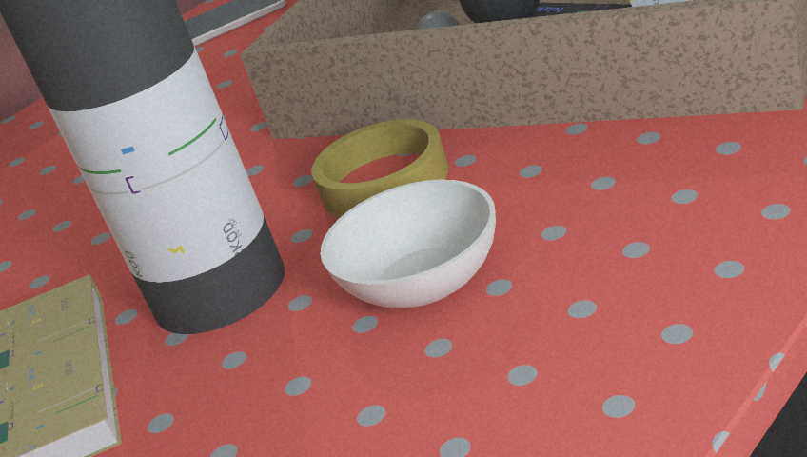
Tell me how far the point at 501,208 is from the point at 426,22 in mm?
250

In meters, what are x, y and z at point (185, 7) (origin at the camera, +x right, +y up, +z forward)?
(-0.247, 0.250, 1.208)

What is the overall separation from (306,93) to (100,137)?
0.848 feet

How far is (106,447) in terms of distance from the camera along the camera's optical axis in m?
0.574

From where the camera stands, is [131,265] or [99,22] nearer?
[99,22]

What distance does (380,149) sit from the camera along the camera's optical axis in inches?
30.23

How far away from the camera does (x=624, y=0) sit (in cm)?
88.0

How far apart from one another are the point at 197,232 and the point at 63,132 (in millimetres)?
92

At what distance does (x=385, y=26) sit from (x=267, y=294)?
16.08 inches

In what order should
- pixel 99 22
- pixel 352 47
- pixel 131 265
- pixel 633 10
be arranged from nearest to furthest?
pixel 99 22 → pixel 131 265 → pixel 633 10 → pixel 352 47

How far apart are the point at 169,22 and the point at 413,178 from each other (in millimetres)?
195

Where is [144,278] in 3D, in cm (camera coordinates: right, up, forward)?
(-15.4, -3.0, 63.3)

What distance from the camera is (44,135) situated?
3.294ft

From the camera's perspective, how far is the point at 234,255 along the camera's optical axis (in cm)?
62.8

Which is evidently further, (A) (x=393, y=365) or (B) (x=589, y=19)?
(B) (x=589, y=19)

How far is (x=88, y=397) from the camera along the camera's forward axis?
0.585 meters

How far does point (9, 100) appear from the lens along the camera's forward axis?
3.524 ft

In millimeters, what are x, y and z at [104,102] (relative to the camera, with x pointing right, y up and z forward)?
(-158, 67, 564)

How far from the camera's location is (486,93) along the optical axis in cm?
74.9

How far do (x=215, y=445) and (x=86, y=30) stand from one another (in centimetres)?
22.2

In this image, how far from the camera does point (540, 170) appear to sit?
0.693 metres

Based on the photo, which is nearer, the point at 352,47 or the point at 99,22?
the point at 99,22

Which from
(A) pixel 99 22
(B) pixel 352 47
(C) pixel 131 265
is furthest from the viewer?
(B) pixel 352 47
